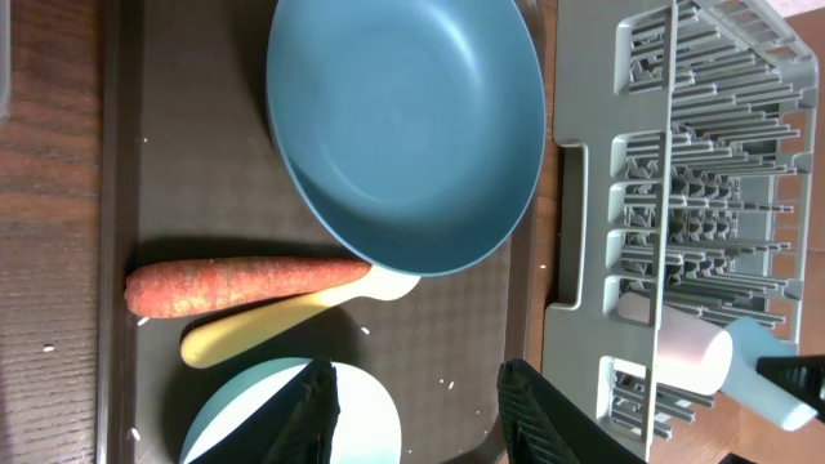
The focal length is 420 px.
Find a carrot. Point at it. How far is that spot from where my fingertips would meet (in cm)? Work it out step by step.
Where the fingertips would meet: pixel (411, 380), depth ≈ 9.5 cm
Carrot: pixel (175, 289), depth ≈ 19.0 cm
Forward = object depth - fingertip depth = 19.0 - 9.5 = 9.5 cm
Right of the fingertips ≈ -10.9 cm
Down from the fingertips ≈ -0.8 cm
Straight-line distance = √(forward² + right² + down²) = √(9.5² + (-10.9)² + (-0.8)²) = 14.5 cm
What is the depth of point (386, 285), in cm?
27.9
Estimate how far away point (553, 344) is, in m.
0.395
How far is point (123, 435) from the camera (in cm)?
20.2
